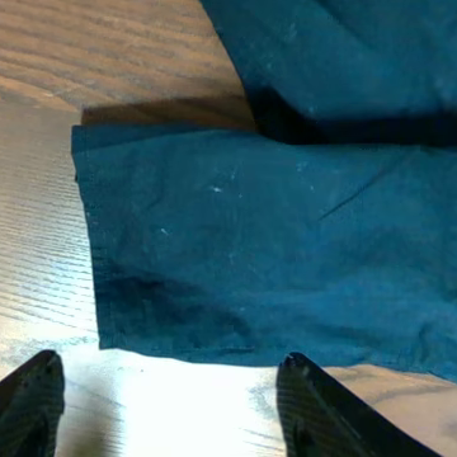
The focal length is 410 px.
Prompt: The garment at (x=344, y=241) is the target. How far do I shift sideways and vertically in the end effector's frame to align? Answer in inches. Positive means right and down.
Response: (4.8, 2.6)

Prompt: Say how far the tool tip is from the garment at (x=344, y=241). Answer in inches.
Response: 9.3

